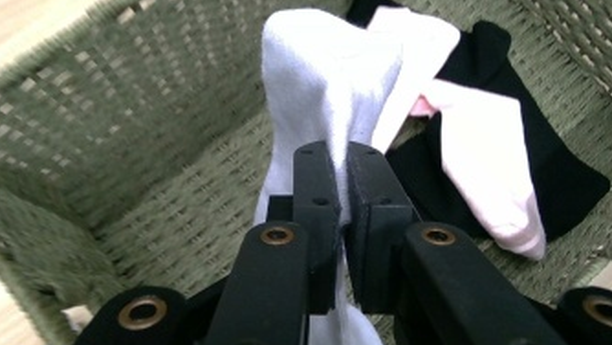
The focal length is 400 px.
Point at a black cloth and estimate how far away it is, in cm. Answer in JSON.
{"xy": [570, 186], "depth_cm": 28.7}
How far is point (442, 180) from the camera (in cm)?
27.3
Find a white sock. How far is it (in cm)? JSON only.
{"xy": [484, 145], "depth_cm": 27.8}
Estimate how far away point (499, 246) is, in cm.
28.6
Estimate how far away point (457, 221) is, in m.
0.273
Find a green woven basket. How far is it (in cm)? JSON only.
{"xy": [96, 158], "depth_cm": 26.9}
